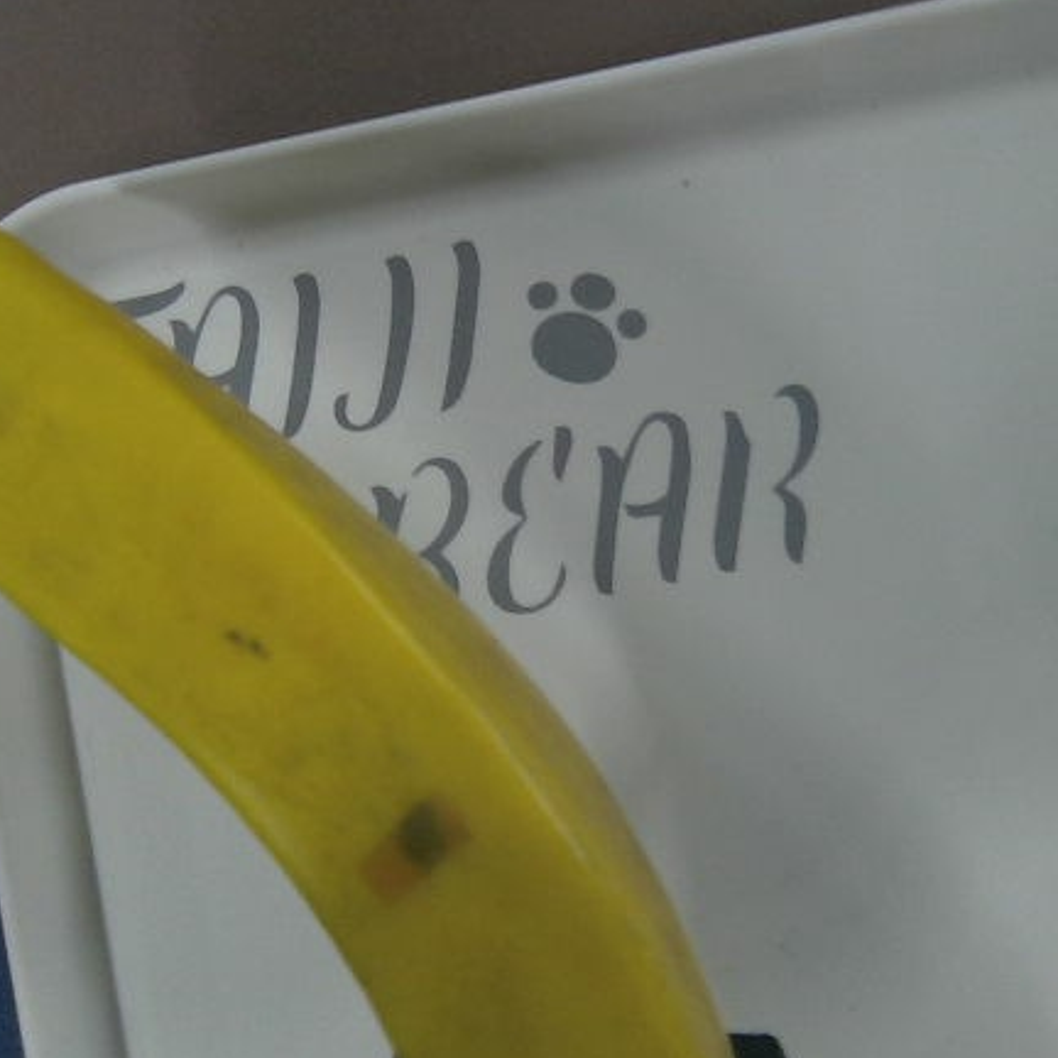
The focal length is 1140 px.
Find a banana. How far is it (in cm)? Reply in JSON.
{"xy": [157, 530], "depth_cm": 10.5}
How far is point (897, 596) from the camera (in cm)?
18.7
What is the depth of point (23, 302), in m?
0.111
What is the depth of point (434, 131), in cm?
19.0
